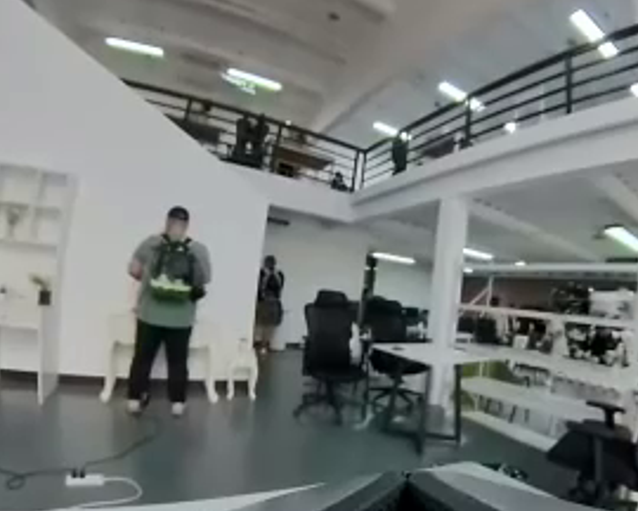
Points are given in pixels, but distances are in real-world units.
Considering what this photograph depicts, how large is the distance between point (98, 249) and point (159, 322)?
101.5 centimetres

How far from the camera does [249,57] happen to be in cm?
697.7

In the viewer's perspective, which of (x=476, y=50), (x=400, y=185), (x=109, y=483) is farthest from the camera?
(x=476, y=50)

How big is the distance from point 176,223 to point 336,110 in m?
4.91

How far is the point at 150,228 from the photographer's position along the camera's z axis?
10.761 ft

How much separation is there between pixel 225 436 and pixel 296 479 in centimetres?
73.0

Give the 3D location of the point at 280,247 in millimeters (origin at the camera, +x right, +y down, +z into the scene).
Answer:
(-627, -136, 5828)

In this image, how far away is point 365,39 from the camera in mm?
6100

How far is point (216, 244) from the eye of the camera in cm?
352.1

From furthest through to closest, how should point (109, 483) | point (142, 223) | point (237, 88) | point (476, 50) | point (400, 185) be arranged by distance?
point (237, 88), point (476, 50), point (400, 185), point (142, 223), point (109, 483)

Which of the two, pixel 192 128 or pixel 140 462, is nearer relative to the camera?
pixel 140 462

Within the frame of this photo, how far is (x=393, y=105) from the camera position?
24.597 ft

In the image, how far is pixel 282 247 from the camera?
583.4cm

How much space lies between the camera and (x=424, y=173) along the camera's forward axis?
3883mm

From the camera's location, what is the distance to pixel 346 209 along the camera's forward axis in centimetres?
547.5

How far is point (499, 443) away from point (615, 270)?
1710 millimetres

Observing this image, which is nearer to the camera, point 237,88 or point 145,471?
point 145,471

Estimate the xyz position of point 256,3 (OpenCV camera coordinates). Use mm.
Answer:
(-1197, -4253, 5631)

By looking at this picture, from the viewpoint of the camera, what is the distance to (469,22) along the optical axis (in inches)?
155.04

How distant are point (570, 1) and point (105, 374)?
7241 mm

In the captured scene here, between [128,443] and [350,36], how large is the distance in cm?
676.7

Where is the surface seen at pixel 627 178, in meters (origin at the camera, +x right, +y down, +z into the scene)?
(2.839, -0.827, 2.592)

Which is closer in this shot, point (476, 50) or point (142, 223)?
point (142, 223)
